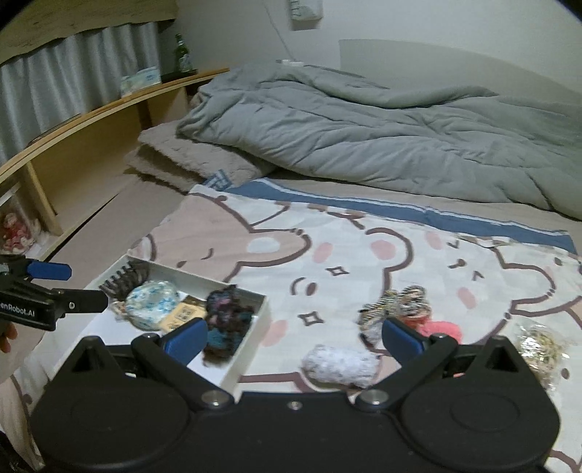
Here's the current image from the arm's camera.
* **distant one of the point at column 168, row 80, the point at column 414, row 373:** the point at column 168, row 80
* **dist the point at column 168, row 80 to the point at column 392, row 381:** 49 inches
* **est. distance the point at column 414, row 373 to the point at column 224, row 245:** 19 inches
